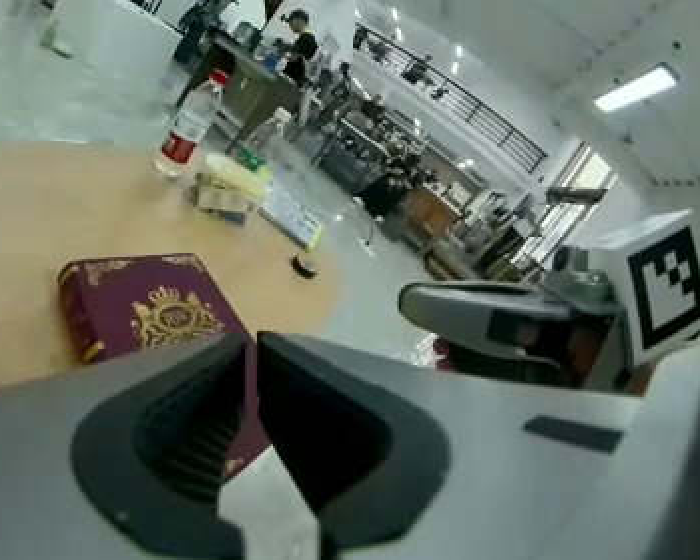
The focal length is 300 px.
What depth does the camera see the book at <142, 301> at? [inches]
9.3
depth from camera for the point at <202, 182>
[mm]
456
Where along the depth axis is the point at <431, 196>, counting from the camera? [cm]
367.5
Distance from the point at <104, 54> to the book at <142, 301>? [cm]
250.7
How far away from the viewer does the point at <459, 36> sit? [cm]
332.5
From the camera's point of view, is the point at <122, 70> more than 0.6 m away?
yep
